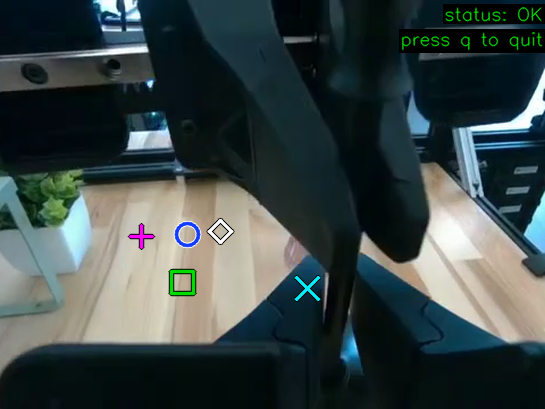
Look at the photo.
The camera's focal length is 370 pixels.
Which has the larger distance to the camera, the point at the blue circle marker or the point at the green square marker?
point at the blue circle marker
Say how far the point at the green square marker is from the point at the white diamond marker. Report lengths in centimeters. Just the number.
9.2
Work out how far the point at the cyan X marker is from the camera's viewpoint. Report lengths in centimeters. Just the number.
8.0
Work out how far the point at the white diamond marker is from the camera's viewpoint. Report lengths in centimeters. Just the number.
47.4
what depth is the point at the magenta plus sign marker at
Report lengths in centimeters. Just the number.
47.2
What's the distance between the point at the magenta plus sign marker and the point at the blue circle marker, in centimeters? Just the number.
5.7
